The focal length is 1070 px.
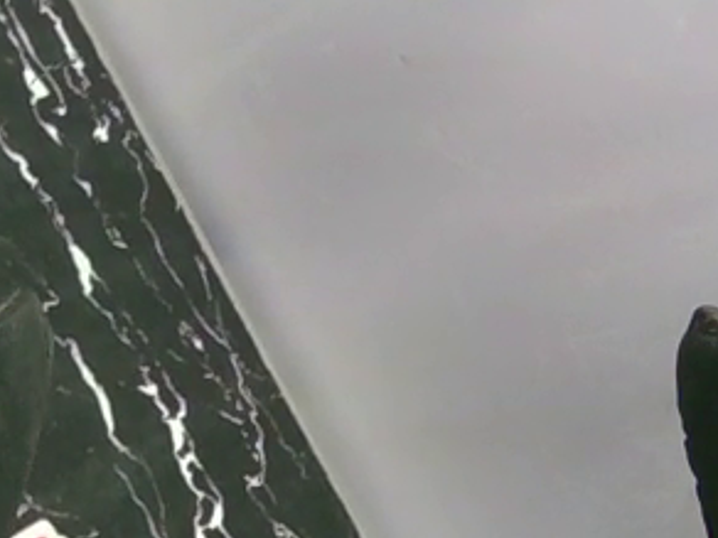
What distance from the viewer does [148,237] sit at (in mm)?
598

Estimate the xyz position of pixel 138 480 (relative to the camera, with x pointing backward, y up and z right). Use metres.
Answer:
(-0.505, -0.098, -0.102)

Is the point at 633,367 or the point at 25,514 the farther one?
the point at 633,367

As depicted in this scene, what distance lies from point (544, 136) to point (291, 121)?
15.8 centimetres

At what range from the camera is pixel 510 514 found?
66.4 centimetres

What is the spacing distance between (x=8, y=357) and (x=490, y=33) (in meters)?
0.499

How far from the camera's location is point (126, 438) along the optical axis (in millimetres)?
510

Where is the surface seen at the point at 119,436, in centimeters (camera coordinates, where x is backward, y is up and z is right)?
(-50.7, -7.8, -11.2)

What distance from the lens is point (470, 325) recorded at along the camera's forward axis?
25.35 inches

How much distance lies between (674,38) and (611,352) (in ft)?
0.597

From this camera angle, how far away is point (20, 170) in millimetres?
531

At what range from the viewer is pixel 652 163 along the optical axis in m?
0.584

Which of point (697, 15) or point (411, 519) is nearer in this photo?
point (697, 15)

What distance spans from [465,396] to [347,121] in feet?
0.599

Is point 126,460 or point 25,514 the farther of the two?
point 126,460

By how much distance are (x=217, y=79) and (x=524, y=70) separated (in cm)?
19.7

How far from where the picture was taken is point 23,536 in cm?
42.0

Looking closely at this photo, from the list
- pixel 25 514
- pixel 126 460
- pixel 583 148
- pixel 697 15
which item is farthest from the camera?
pixel 583 148

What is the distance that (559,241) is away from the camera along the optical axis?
61.3 centimetres

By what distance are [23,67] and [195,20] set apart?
0.443ft

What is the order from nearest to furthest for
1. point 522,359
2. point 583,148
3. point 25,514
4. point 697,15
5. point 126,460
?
point 25,514
point 126,460
point 697,15
point 583,148
point 522,359

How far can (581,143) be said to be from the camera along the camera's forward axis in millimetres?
595

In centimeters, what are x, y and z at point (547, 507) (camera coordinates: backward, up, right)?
(-65.4, -14.4, 11.4)
